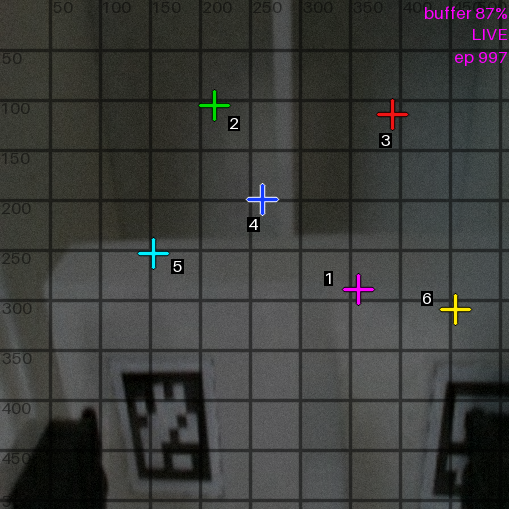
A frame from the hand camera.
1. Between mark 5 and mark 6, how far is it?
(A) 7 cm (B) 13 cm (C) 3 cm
A
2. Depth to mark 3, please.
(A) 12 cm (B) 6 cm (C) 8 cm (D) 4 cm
A
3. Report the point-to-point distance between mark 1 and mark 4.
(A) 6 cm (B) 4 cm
A
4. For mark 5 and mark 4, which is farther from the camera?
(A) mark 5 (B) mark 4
B
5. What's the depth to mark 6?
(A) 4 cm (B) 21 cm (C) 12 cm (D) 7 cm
D
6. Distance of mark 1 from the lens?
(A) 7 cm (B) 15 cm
A
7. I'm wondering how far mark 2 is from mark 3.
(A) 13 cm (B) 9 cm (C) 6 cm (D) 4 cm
C
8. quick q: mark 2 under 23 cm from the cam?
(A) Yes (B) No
A
